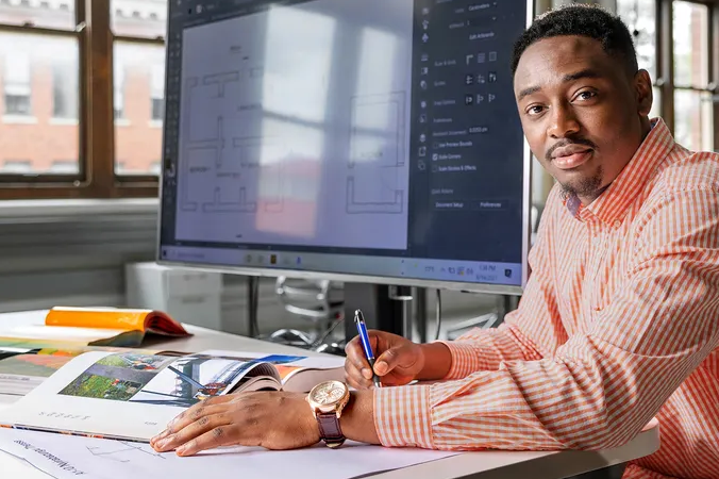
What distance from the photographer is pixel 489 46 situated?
1482 mm

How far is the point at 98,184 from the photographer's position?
5.63 metres

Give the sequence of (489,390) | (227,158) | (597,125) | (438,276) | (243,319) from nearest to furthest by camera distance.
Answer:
(489,390), (597,125), (438,276), (227,158), (243,319)

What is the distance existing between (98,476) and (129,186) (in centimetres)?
507

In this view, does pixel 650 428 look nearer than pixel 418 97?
Yes

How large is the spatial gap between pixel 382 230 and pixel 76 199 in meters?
4.26

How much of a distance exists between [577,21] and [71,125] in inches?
189

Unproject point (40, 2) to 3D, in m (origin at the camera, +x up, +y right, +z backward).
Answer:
(1.35, -1.82, -5.39)

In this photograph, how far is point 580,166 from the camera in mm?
1268

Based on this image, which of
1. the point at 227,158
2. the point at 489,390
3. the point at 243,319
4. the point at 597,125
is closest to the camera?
the point at 489,390

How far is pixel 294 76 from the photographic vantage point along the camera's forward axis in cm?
180

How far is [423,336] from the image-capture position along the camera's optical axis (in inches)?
156

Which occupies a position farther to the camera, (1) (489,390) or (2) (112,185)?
(2) (112,185)

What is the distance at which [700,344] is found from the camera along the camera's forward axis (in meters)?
1.05

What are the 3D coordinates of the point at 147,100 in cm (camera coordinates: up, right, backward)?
(86, -132, -588)

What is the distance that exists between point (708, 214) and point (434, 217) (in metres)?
0.56

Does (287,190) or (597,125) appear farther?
(287,190)

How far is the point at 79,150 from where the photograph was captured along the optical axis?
5.62m

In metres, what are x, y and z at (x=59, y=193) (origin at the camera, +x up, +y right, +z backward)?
(0.27, -1.74, -5.51)

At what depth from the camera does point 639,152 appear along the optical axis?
1.28 metres

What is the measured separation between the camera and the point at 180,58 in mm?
2102

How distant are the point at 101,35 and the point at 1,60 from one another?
1.88 feet

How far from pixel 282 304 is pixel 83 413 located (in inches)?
178
